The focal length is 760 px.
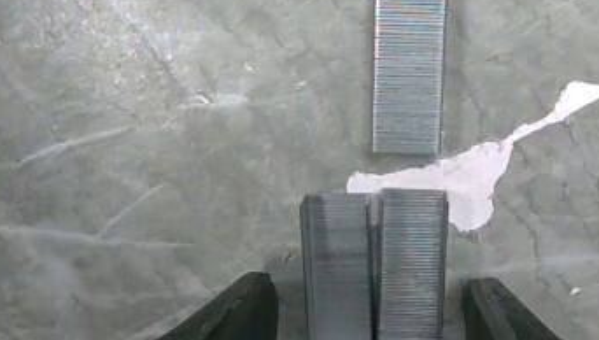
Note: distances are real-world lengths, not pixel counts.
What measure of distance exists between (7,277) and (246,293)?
0.180 feet

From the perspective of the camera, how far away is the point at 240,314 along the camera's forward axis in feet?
0.41

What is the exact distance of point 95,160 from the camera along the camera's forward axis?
0.15 m

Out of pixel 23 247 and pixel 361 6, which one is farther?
pixel 23 247

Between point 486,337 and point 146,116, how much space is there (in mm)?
77

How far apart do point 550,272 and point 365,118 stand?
4.8cm

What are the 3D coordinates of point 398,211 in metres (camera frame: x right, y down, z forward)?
(0.019, 0.008, 0.144)

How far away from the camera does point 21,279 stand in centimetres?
16.1

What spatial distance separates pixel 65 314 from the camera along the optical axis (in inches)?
6.37

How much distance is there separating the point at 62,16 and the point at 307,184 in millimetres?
54

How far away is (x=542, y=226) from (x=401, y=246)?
0.03 m

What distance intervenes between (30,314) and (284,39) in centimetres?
7.8

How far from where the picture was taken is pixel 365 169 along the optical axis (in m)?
0.14

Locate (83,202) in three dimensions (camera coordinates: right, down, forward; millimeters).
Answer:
(-42, 6, 155)

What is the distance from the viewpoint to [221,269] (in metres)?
0.15

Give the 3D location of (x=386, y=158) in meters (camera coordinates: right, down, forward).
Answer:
(0.017, -0.002, 0.144)

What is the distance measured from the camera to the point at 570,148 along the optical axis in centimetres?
13.8

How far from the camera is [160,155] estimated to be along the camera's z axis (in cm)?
15.0

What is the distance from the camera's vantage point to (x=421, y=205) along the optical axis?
0.14 m
